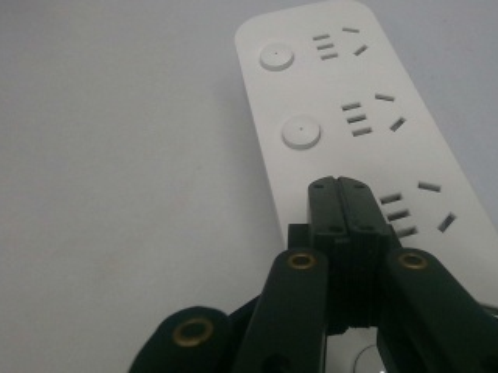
If the image centre were the origin and the x-axis pointed left, would the white power strip's x value be positive or negative?
(a) positive
(b) negative
b
To drop the white power strip out of the shot soonest, which way should the camera pan, right or left?
(a) left
(b) right
a
